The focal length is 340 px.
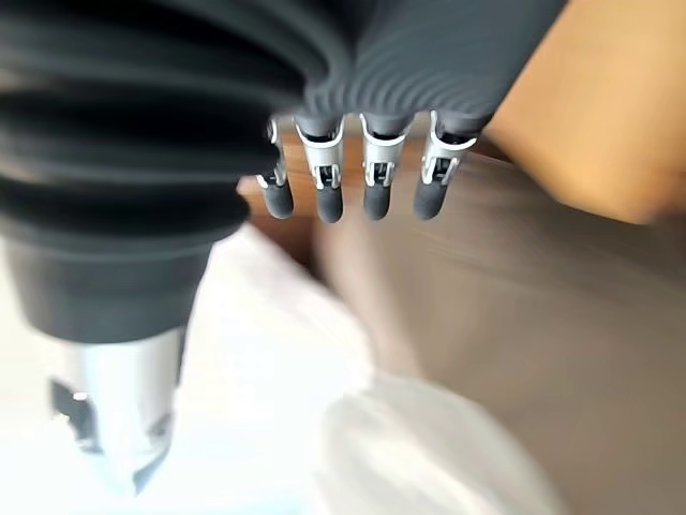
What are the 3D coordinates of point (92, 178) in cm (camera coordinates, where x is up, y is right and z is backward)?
(1.8, -4.2, -6.0)

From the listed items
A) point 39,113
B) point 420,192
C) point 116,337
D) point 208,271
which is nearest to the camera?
point 39,113

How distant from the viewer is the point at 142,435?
0.462 feet

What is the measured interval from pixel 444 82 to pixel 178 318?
87mm

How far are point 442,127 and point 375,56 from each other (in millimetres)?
44

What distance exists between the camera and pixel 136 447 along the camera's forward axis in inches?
5.78

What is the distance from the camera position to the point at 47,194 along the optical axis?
0.063 meters

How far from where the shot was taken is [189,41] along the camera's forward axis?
0.053 meters

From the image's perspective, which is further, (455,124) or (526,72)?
(526,72)

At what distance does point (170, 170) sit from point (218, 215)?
1.4 cm

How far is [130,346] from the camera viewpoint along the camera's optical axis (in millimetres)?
95

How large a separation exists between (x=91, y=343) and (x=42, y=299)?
0.014 metres

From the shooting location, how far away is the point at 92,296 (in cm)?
6.7

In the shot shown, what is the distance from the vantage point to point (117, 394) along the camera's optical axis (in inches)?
4.65

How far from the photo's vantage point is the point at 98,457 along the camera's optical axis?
0.152 meters

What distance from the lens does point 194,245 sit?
2.78 inches

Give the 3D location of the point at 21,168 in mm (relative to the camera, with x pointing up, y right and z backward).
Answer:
(19, -55, -60)

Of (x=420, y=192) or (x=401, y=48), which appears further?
(x=420, y=192)

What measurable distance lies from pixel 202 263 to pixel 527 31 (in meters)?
0.086

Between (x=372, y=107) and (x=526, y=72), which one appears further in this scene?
(x=526, y=72)

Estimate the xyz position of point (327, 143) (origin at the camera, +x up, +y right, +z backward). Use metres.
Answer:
(0.055, 0.000, -0.139)

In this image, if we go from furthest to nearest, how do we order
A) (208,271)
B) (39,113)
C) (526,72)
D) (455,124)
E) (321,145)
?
(208,271), (526,72), (321,145), (455,124), (39,113)

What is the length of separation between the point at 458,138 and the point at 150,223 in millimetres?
100
